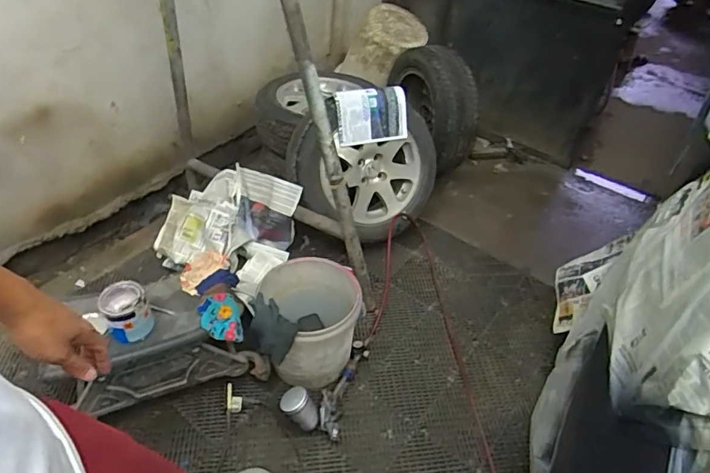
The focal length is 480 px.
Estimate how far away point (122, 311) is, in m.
1.145
